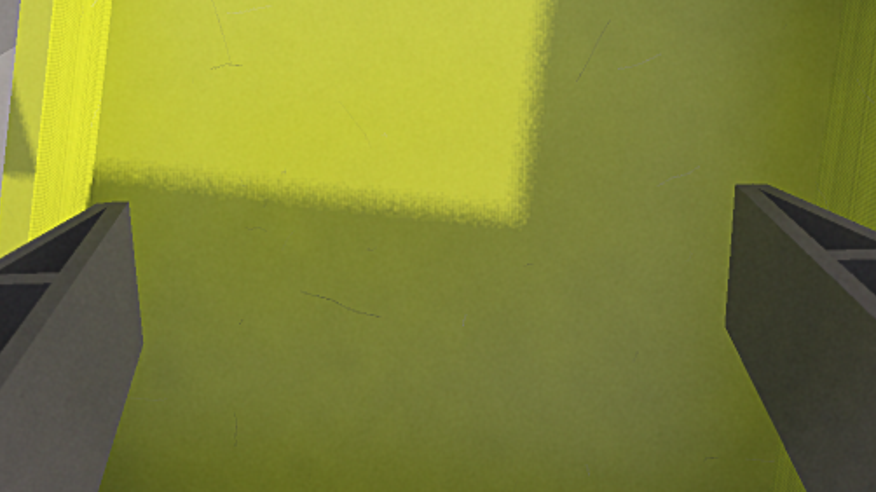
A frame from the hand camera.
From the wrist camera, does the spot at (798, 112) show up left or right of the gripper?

right

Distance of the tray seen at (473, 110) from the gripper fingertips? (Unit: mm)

about 55 mm

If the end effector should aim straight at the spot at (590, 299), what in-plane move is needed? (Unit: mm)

right: 28 mm, down: 30 mm

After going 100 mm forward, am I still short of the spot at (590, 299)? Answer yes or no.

no

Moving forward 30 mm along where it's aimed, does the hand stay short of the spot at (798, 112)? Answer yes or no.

yes

